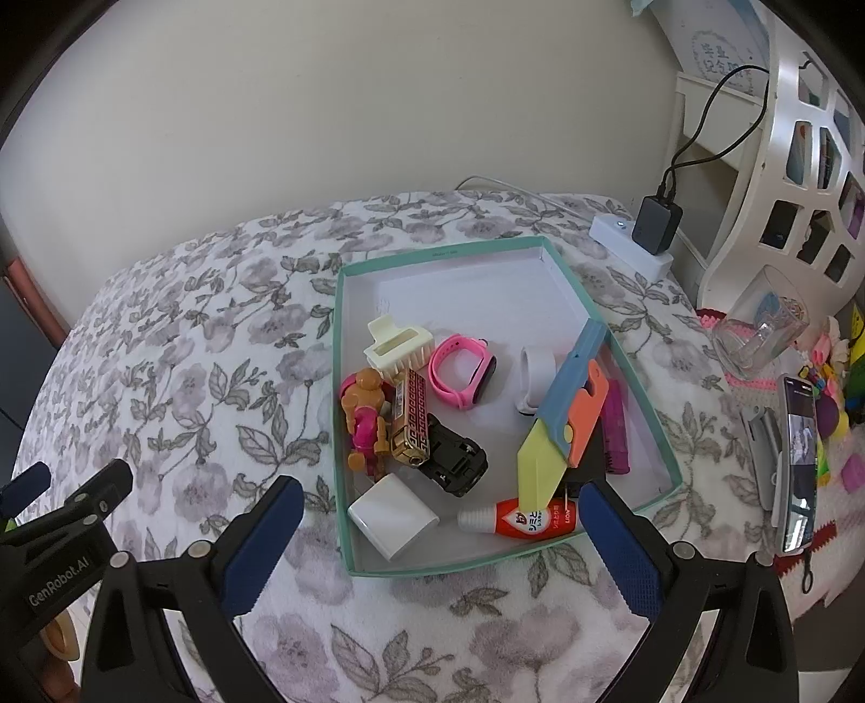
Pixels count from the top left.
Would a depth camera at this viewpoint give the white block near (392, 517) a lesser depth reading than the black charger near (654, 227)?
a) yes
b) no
a)
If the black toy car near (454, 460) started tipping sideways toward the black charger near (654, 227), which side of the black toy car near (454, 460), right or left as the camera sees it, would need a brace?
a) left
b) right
b)
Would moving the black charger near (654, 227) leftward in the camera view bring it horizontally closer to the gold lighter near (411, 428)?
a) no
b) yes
b)
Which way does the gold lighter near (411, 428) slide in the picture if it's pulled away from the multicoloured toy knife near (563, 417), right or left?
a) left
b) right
a)
